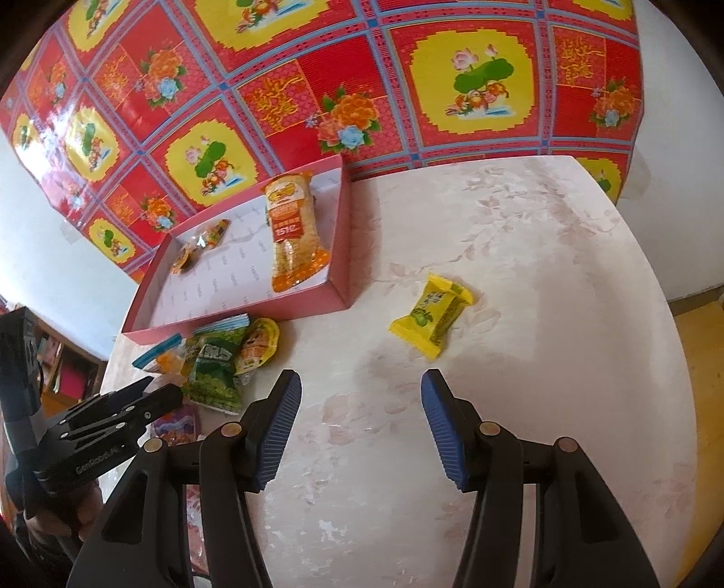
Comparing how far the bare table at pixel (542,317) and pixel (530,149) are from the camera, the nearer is the bare table at pixel (542,317).
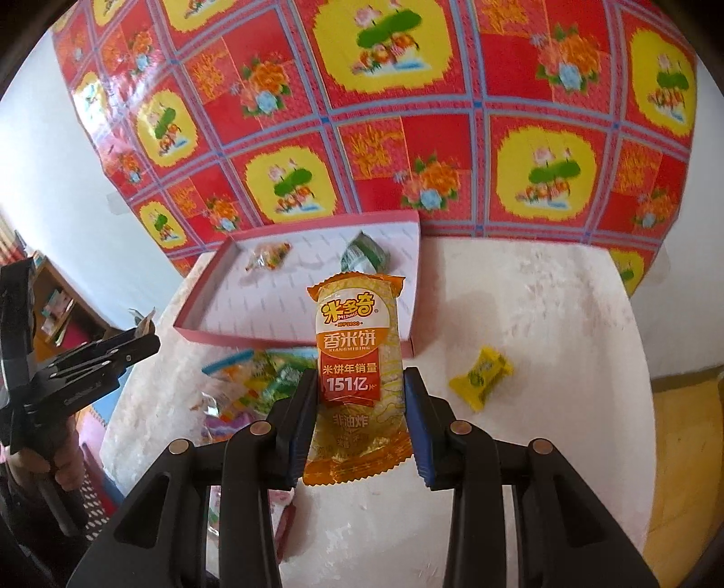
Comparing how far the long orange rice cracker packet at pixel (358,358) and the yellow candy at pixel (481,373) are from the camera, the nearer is the long orange rice cracker packet.
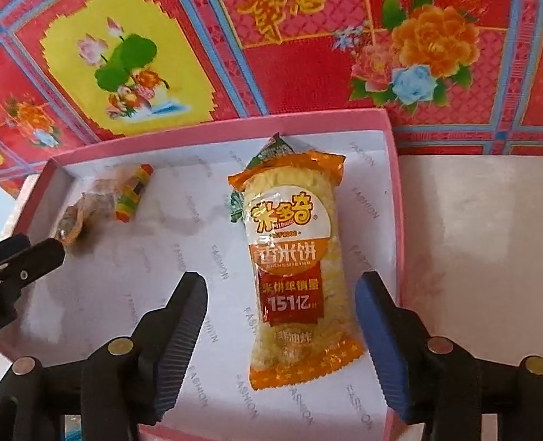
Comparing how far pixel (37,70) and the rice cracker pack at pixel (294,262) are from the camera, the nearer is the rice cracker pack at pixel (294,262).
